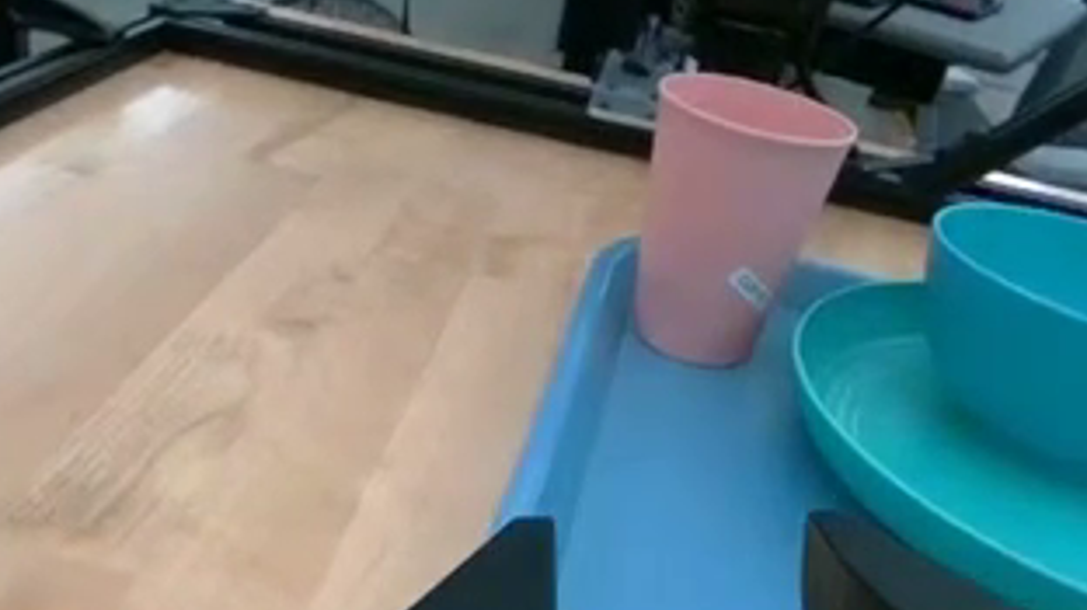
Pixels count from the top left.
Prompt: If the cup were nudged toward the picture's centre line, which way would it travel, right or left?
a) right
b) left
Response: b) left

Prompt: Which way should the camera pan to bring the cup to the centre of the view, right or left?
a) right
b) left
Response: a) right

